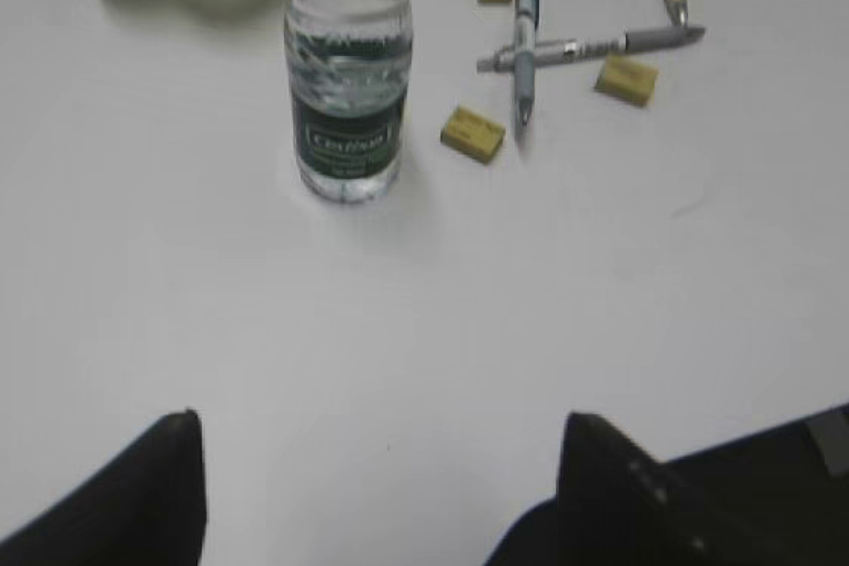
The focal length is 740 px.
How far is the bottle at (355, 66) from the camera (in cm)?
33.3
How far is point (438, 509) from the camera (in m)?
0.343
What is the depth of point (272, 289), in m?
0.392
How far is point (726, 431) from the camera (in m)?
0.362
